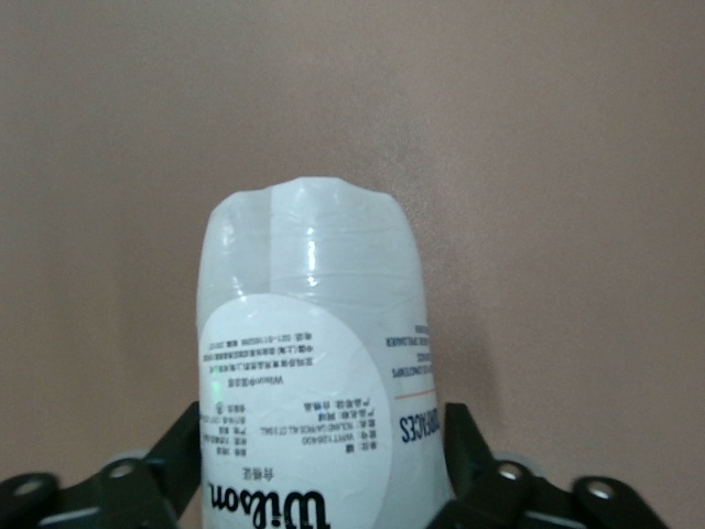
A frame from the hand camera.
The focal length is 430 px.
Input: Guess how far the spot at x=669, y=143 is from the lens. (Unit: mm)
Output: 181
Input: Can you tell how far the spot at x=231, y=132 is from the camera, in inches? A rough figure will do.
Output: 8
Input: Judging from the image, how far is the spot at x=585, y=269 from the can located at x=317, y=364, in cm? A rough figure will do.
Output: 13
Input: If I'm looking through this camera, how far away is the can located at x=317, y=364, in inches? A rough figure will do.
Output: 4
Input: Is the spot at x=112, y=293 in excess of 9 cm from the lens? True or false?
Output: True
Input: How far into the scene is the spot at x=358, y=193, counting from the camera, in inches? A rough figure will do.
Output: 5
